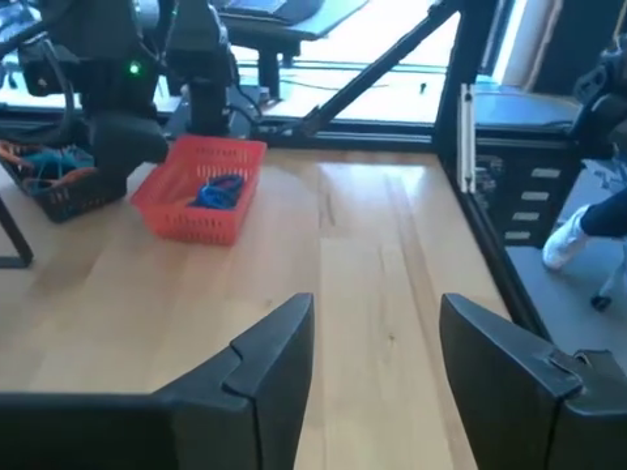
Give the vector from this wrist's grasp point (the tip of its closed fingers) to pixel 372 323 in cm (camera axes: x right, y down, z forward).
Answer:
(4.2, 6.6, 30.0)

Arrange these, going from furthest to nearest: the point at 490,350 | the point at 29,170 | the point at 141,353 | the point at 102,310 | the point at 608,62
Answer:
the point at 608,62
the point at 29,170
the point at 102,310
the point at 141,353
the point at 490,350

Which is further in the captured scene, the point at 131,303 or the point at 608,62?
the point at 608,62

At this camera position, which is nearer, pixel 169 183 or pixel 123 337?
pixel 123 337

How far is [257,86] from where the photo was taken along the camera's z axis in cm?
77.9

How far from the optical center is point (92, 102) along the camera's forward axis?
402mm

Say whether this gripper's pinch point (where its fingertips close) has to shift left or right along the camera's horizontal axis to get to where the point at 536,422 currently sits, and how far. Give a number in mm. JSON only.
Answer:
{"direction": "right", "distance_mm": 18}

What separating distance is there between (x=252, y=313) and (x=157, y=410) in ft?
1.263

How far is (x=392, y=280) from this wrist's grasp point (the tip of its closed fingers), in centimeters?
35.5

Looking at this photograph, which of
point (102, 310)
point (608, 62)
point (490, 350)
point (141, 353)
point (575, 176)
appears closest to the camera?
point (490, 350)

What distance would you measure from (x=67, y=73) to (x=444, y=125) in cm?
49.3

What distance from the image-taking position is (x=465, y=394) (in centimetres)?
8.7

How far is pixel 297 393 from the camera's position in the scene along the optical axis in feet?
0.273

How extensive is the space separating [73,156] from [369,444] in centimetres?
48.9

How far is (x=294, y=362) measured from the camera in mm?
80

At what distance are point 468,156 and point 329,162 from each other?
202 millimetres

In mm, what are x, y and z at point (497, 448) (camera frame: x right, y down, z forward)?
(33, 39, 74)

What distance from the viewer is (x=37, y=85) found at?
413 mm

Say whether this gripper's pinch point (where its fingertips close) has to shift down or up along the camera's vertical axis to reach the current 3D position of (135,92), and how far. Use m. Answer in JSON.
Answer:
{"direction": "up", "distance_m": 0.154}

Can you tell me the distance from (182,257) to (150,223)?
0.051 meters

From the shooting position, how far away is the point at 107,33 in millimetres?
340

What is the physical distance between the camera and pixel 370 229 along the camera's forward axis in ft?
1.708

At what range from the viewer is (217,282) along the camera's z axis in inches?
17.46

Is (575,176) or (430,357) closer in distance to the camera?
(430,357)

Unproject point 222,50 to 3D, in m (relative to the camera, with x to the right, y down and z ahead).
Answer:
(-0.117, -0.241, 0.558)

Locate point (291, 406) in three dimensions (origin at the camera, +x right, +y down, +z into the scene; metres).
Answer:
(-0.004, 0.033, 0.080)

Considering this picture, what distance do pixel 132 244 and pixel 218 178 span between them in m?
0.134
